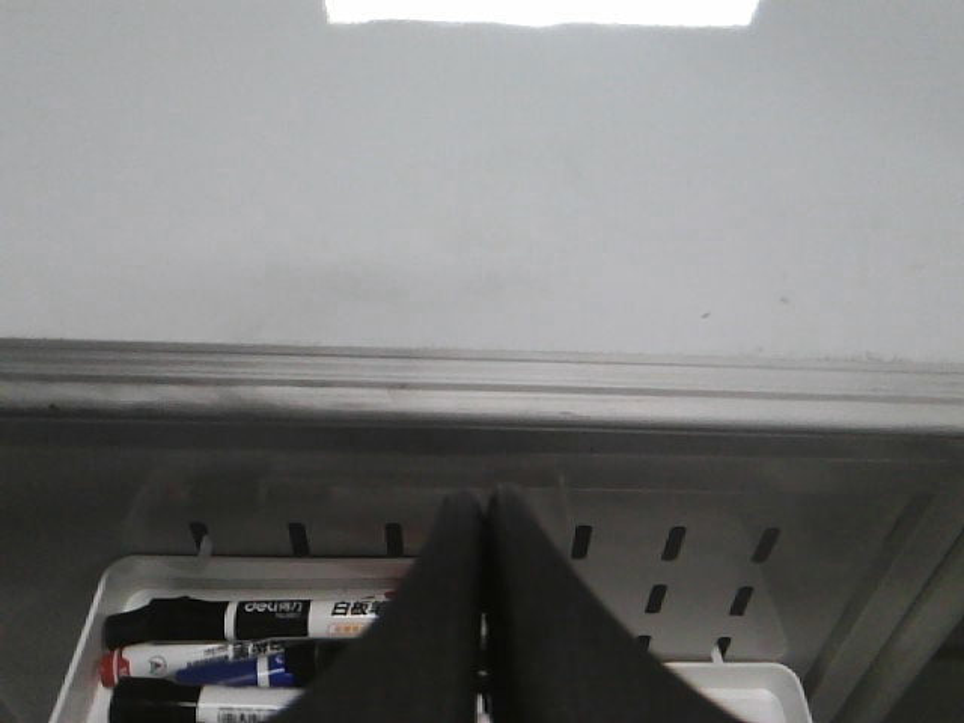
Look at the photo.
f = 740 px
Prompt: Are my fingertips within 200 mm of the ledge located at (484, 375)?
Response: yes

